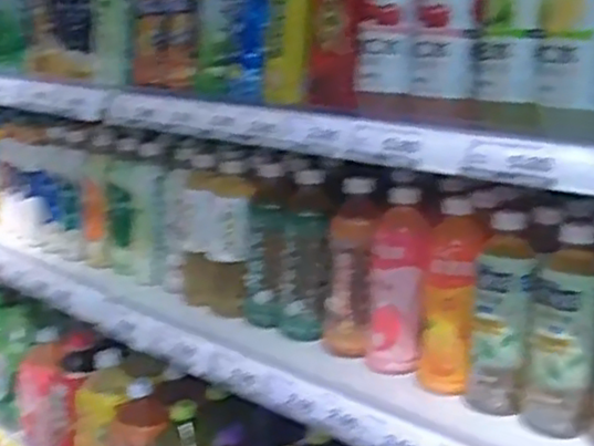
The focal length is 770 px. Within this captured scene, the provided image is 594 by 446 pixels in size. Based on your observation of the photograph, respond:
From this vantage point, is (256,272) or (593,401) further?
(256,272)

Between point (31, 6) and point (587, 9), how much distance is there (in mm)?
853

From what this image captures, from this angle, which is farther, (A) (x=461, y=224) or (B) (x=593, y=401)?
(A) (x=461, y=224)

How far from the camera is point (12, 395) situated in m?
1.356

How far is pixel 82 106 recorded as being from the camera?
3.518ft

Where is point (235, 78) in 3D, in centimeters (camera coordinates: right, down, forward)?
(-7.3, -17.1, 91.0)

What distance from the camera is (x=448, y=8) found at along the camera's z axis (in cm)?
72.8

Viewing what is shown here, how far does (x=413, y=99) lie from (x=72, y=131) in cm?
69.3

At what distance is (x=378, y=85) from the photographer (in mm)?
791

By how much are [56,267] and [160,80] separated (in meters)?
0.377

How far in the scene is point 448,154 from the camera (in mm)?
703

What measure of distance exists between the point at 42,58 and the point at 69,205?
253 millimetres

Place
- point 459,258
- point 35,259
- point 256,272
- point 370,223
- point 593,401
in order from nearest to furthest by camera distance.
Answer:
point 593,401, point 459,258, point 370,223, point 256,272, point 35,259

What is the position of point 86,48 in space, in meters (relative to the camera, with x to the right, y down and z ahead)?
(-0.305, -0.254, 1.122)

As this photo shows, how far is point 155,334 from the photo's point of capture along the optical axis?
103.3cm

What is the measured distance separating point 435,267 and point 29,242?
2.558 feet

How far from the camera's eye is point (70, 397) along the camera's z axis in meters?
1.256

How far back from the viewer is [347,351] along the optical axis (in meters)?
0.947

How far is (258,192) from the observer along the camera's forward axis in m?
1.022

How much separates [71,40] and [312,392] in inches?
25.63

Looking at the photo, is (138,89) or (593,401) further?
(138,89)

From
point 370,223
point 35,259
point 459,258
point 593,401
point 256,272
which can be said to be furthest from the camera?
point 35,259

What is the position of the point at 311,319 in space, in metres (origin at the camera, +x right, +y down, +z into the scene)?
(0.018, 0.121, 0.972)
